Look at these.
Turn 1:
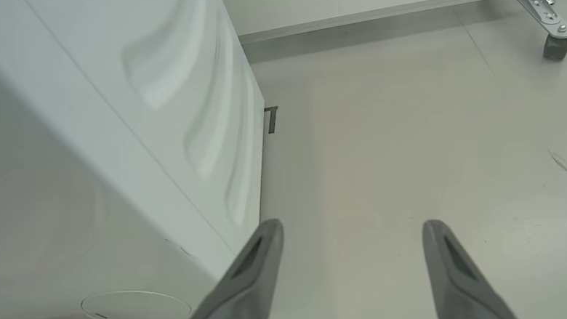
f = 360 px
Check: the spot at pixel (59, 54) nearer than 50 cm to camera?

Yes

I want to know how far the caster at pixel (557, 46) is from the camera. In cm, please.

56.0 cm

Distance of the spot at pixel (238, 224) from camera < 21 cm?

No

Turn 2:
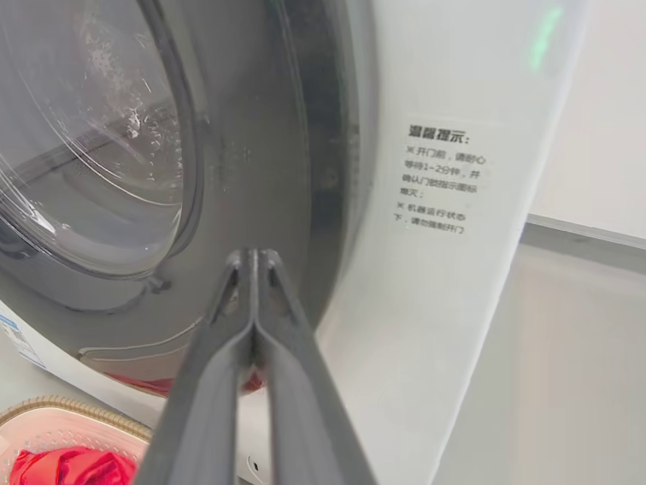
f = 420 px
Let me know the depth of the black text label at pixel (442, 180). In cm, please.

13.6 cm

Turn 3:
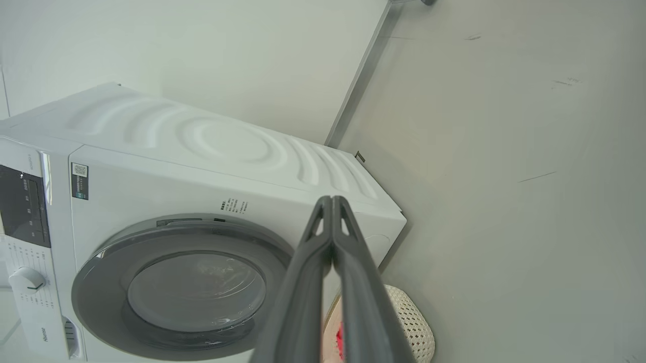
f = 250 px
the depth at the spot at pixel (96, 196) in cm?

33.5 cm

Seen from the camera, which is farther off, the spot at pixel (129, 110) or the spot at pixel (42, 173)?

The spot at pixel (129, 110)

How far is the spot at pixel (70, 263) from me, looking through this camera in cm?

37.8 cm

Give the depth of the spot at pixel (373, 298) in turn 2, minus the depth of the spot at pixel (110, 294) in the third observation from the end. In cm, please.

-17.0 cm

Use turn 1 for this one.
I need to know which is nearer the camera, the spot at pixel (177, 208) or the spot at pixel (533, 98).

The spot at pixel (177, 208)

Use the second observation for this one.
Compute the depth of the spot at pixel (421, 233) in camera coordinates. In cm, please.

14.9 cm

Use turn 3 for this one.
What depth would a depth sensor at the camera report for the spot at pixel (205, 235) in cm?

38.3 cm

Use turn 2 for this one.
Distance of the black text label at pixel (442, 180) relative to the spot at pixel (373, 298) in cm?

5.6 cm

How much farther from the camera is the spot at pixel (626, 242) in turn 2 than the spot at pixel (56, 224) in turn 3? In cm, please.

34.5 cm

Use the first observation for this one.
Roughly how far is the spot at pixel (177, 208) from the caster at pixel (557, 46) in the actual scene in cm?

64.5 cm

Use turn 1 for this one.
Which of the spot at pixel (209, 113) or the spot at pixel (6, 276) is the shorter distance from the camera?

The spot at pixel (6, 276)

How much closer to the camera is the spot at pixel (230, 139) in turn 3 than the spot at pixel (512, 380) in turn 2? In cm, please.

15.3 cm

